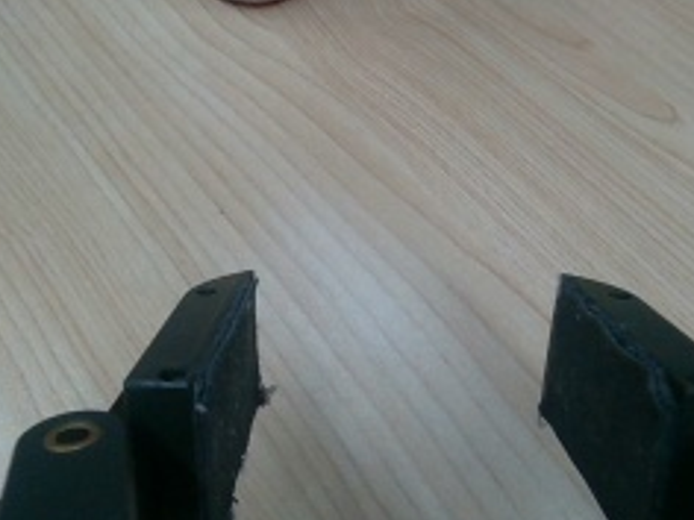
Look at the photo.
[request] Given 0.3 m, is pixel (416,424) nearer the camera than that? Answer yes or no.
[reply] yes
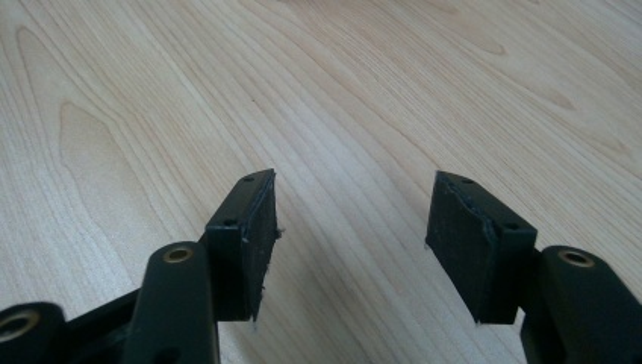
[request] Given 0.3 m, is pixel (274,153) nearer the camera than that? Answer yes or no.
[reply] yes
